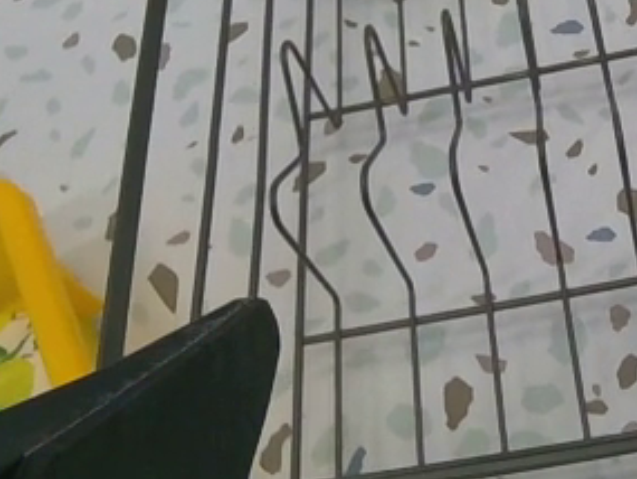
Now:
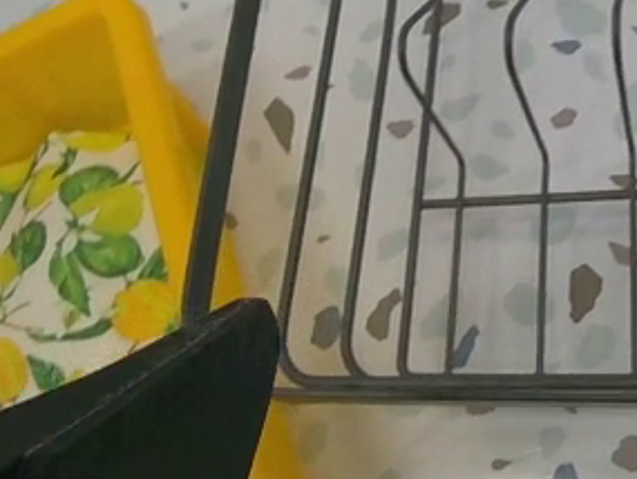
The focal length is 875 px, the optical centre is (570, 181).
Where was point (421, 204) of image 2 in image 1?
[302, 342]
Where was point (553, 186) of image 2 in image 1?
[420, 311]
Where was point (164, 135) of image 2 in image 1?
[55, 305]
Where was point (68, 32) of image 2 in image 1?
out of view
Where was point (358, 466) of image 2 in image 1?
out of view
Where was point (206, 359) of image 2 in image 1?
on the gripper
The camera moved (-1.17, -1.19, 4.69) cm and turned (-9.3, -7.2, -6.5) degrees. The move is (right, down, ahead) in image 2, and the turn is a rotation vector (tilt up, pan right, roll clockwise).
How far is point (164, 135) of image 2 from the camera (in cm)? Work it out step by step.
Same point in image 1: (55, 305)
Lens distortion: too large to triangulate
Estimated depth: about 28.9 cm
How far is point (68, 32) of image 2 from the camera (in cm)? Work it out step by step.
Same point in image 1: out of view, so can't triangulate
Estimated depth: about 31.9 cm
